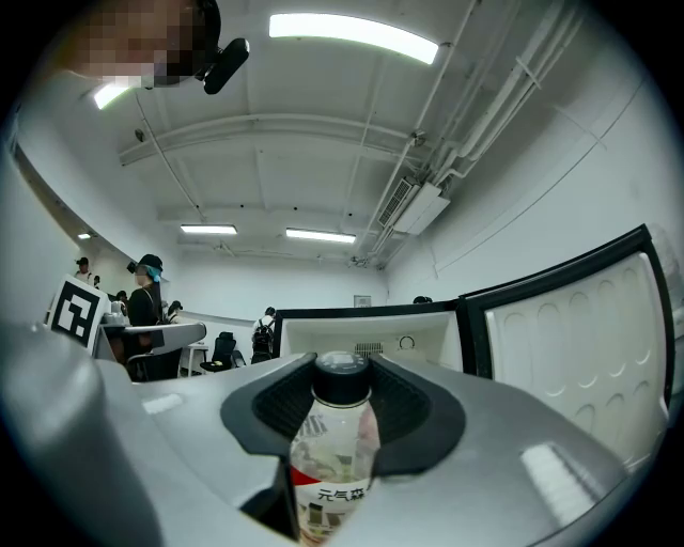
Which one's nearer, point (437, 274) or point (379, 254)? -> Point (437, 274).
Looking at this photo, what's the depth of point (382, 280)? -> 14.4 ft.
Is it point (211, 356) or point (468, 229) that's farther from the camera? -> Point (211, 356).
I need to know: is point (249, 218) over 4 ft from the camera? Answer yes or no. -> Yes.
